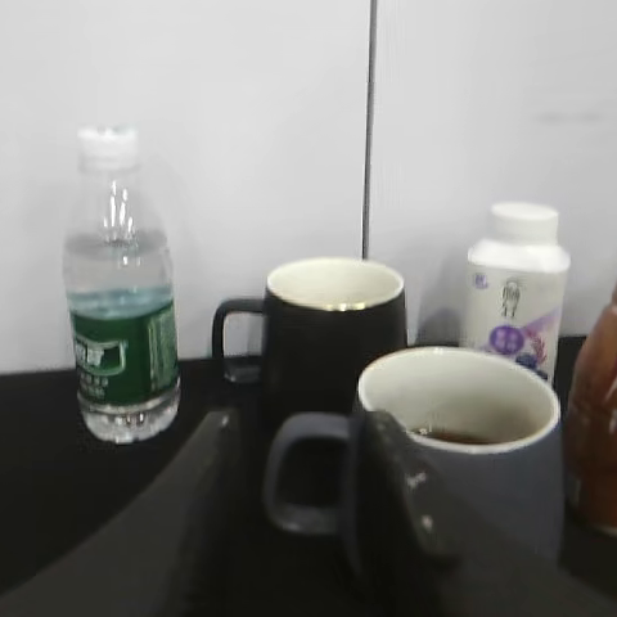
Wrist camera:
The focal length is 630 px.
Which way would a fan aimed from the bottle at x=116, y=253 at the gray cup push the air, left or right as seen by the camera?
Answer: right
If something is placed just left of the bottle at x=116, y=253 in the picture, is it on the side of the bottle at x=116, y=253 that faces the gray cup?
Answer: no
